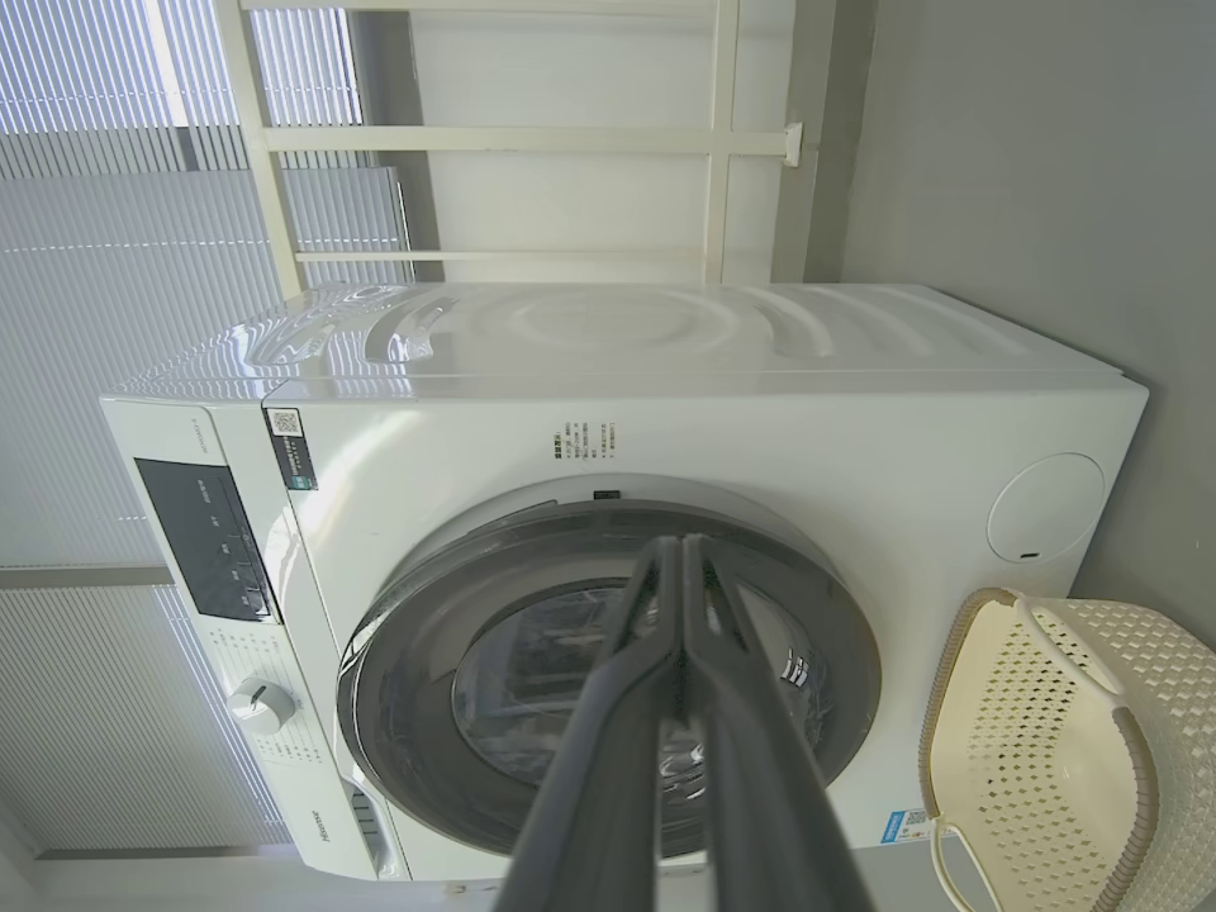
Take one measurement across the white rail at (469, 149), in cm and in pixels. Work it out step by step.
Actual size: about 81.8 cm
Edge pixels: (247, 149), (798, 149)
Size in pixels = 798 - 247 = 551 px
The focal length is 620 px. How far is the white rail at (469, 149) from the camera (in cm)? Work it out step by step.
Depth = focal length * actual size / size in pixels = 620 * 81.8 / 551 = 92.0 cm
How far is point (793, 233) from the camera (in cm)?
99.7
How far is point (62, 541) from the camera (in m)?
1.246
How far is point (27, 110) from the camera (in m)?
0.914
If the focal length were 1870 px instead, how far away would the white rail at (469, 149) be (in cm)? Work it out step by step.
Depth = focal length * actual size / size in pixels = 1870 * 81.8 / 551 = 277.6 cm
